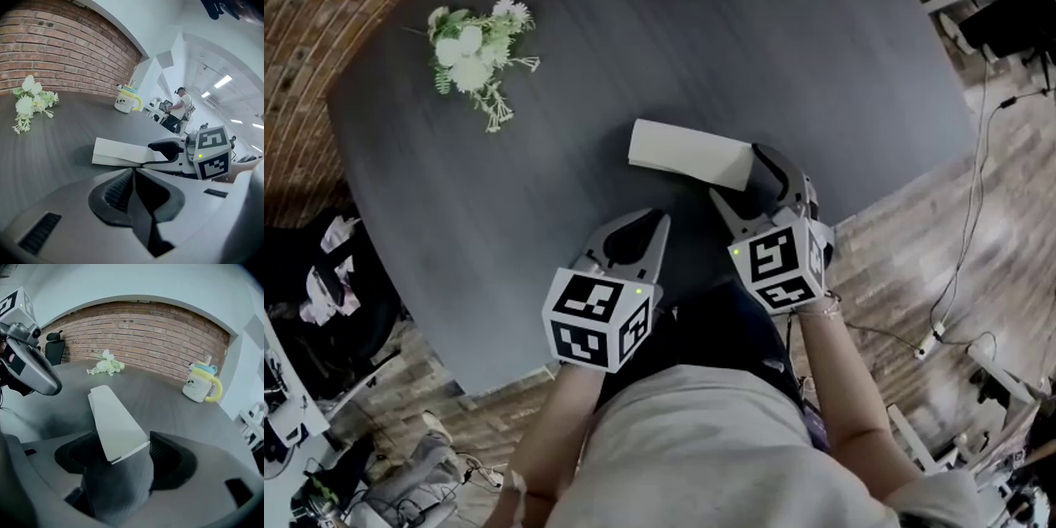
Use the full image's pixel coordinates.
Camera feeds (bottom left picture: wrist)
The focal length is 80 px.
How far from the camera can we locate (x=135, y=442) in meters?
0.10

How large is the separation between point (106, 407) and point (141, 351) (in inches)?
29.89

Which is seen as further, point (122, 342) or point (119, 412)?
point (122, 342)

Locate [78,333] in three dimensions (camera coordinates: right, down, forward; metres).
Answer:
(-0.707, -0.857, 0.735)

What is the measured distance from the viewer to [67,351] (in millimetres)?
890

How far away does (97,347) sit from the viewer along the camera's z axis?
0.79m

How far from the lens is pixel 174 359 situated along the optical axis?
67.3 cm

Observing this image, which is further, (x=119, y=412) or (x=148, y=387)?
(x=148, y=387)

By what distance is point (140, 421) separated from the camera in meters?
0.16

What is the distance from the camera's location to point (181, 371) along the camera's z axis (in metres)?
0.70

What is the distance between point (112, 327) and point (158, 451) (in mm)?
997

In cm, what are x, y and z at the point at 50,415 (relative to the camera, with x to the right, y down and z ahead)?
(-16.4, 4.2, 10.7)

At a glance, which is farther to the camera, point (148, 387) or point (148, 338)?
point (148, 338)

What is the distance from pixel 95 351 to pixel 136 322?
572 millimetres

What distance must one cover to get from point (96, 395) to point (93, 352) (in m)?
0.95

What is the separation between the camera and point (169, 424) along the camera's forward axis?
0.562ft

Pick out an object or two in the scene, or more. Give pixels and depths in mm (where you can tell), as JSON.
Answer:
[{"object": "yellow handle", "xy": [219, 390]}, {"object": "case", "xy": [114, 424], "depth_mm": 118}]

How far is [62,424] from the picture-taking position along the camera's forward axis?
0.340 ft
